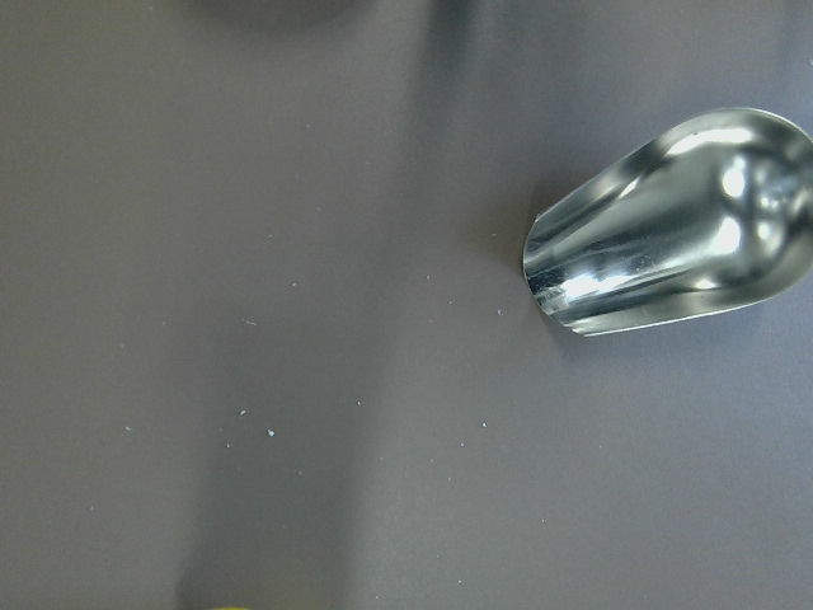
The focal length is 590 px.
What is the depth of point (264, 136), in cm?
32.9
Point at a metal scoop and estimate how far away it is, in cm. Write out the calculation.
Pixel: (675, 229)
Edges: (655, 138), (689, 318)
Size in the image = sqrt((689 - 655)^2 + (318 - 138)^2) = 183 px
Physical size ≈ 9.5 cm
Distance = focal length * physical size / size in the image = 590 * 9.5 / 183 = 30.6 cm
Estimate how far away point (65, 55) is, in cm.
33.0
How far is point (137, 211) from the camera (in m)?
0.328
